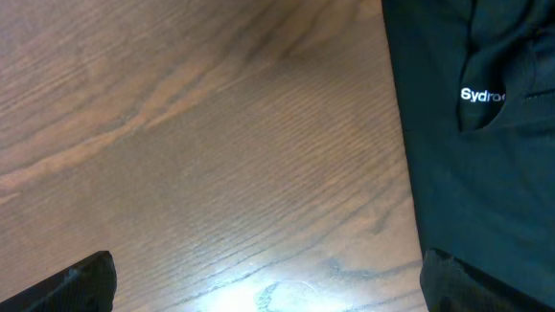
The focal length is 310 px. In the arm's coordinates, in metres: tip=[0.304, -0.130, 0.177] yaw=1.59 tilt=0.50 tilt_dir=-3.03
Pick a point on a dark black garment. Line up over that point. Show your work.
Dark black garment: pixel (482, 43)
Where the gripper would land: (277, 214)
Gap right in the image ≈ 0.172 m
Gap up in the image ≈ 0.147 m
Image right, in the arm's axes = (cos(yaw), sin(yaw)) = (cos(1.59), sin(1.59)) = (-0.019, 1.000)
Image up, in the arm's axes = (-sin(yaw), cos(yaw)) = (-1.000, -0.019)
Move = gap right × image right + gap up × image up = 0.172 × (-0.019, 1.000) + 0.147 × (-1.000, -0.019) = (-0.150, 0.169) m
New position = tip + move = (0.304, -0.130) + (-0.150, 0.169) = (0.154, 0.039) m
Length of the move = √((-0.150)² + 0.169²) = 0.226 m
Lined up to begin with (within 0.02 m)? 0.226 ≥ 0.02, so no
